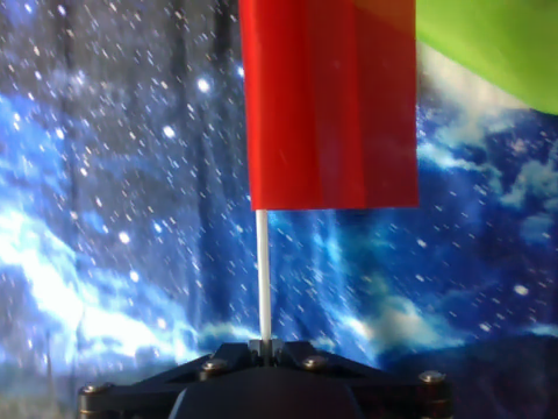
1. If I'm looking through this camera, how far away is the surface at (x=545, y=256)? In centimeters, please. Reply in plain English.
The estimated depth of the surface at (x=545, y=256) from the camera is 41 centimeters.
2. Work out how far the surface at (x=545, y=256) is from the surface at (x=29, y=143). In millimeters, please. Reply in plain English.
Measured point to point, the surface at (x=545, y=256) and the surface at (x=29, y=143) are 481 millimeters apart.
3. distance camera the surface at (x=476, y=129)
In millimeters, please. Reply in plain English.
The surface at (x=476, y=129) has a depth from the camera of 406 millimeters.
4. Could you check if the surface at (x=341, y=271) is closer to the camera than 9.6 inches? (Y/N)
N.
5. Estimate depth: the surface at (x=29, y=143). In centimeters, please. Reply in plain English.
The surface at (x=29, y=143) has a depth from the camera of 53 centimeters.
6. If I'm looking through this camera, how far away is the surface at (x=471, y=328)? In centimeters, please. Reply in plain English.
Looking through the camera, the surface at (x=471, y=328) is about 44 centimeters away.
